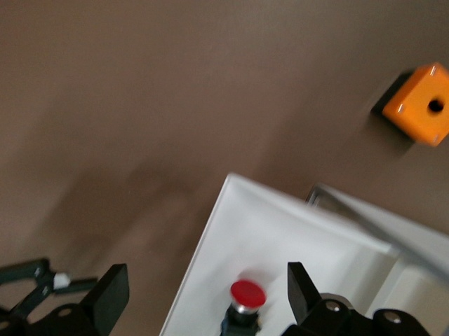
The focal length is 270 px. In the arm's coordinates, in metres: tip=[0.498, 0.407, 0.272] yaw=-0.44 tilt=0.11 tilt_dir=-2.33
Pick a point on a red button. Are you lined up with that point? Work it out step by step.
Red button: at (247, 298)
Spot straight below the gripper: (218, 200)
Offset right in the picture ~ 0.030 m
Offset up in the picture ~ -0.114 m
Picture right, in the arm's axes = (cos(yaw), sin(yaw)) = (cos(-0.44), sin(-0.44)) = (0.905, -0.426)
Picture up, in the arm's axes = (-sin(yaw), cos(yaw)) = (0.426, 0.905)
Move = offset right * picture right + offset up * picture up = 0.030 * (0.905, -0.426) + (-0.114) * (0.426, 0.905) = (-0.021, -0.116) m
Goal = tip + move = (0.498, 0.407) + (-0.021, -0.116) = (0.477, 0.291) m
Length of the move = sqrt((-0.021)**2 + (-0.116)**2) = 0.118 m
Lined up (within 0.02 m)? 0.118 >= 0.02, so no
